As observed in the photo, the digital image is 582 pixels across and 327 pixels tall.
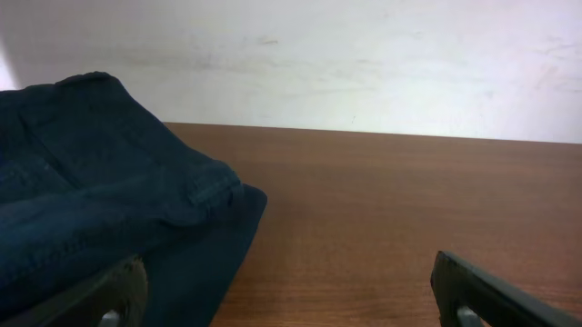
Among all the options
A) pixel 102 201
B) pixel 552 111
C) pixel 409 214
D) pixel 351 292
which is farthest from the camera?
pixel 552 111

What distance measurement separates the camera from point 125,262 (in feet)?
0.276

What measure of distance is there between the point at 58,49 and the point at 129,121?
1.408ft

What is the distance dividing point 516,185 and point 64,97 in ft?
2.051

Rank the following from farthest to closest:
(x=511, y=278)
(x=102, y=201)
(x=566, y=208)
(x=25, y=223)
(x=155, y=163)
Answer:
(x=566, y=208) → (x=511, y=278) → (x=155, y=163) → (x=102, y=201) → (x=25, y=223)

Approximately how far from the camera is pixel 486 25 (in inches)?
21.05

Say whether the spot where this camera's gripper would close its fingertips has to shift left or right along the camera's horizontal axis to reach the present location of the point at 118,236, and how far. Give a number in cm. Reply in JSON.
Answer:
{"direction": "left", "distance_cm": 10.0}

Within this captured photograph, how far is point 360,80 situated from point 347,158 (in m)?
0.169

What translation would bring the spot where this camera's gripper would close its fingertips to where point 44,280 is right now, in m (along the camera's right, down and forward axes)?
(-0.113, 0.020, 0.039)

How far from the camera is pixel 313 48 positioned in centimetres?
55.4

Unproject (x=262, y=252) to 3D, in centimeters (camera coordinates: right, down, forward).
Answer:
(-3.3, 9.8, 32.6)

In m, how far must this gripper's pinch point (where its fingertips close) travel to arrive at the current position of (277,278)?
0.218

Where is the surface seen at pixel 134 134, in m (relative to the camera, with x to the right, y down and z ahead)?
(-0.148, -0.028, 0.275)

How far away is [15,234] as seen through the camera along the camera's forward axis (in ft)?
0.459

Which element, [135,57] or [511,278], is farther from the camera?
[135,57]

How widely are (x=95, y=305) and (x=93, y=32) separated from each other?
63.3 centimetres

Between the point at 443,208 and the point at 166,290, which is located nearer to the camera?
the point at 166,290

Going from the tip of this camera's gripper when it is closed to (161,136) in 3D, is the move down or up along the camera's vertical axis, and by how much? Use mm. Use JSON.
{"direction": "up", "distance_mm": 60}

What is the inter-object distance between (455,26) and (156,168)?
56.6cm

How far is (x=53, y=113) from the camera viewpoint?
0.259 meters

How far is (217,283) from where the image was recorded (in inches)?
8.39

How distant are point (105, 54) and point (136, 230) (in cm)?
52.2

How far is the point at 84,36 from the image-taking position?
544 mm

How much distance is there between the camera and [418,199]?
432mm

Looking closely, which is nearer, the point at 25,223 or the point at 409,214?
the point at 25,223

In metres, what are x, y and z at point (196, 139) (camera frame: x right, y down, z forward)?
(-0.181, -0.047, 0.561)

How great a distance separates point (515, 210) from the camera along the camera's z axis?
0.420 metres
